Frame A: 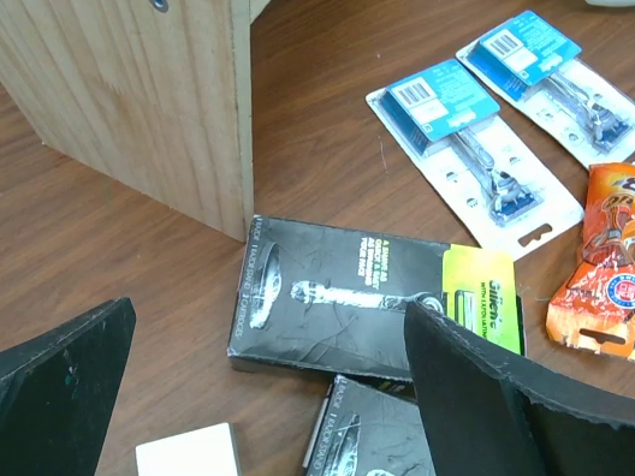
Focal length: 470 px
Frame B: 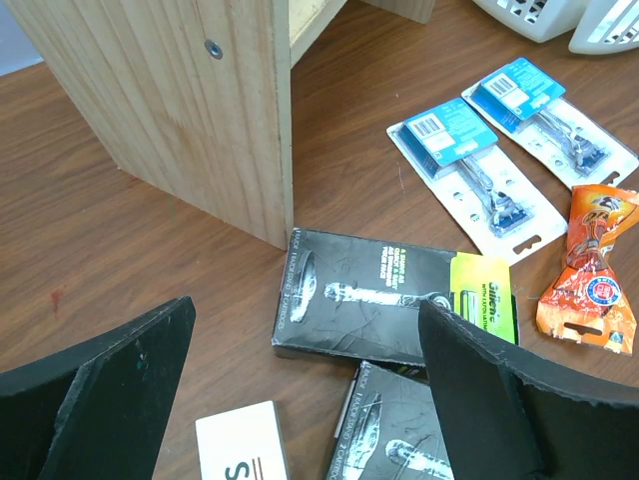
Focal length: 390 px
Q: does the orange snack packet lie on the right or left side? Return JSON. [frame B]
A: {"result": "right"}
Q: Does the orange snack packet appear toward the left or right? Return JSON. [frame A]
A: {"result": "right"}
